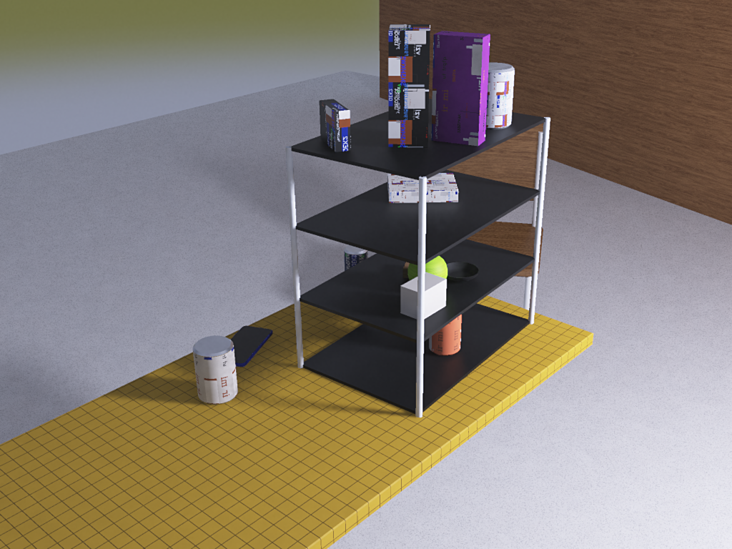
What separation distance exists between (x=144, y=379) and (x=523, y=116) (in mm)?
902

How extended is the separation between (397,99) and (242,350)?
618mm

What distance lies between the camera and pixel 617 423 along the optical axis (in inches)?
111.17

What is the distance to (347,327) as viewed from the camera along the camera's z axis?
1.836 m

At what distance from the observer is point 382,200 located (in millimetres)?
1674

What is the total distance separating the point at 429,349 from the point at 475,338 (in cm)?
10.8

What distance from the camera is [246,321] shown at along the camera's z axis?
3500 millimetres

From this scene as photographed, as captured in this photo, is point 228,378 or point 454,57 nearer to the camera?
point 454,57

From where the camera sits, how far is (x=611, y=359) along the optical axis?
125.49 inches

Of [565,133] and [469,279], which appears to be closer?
[469,279]

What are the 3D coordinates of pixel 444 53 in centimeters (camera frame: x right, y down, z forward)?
(13.4, -37.5, 144.6)

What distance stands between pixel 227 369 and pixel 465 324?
0.545m

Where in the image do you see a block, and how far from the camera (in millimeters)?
(432, 296), 1541 millimeters

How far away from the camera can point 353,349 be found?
174.1 centimetres

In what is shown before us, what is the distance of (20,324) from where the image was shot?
349.8 cm

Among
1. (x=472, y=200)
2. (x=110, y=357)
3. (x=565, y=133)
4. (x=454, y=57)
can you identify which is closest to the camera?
(x=454, y=57)

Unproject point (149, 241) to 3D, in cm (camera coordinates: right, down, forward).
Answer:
(-108.5, -16.3, 426.4)

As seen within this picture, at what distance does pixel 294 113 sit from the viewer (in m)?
6.483
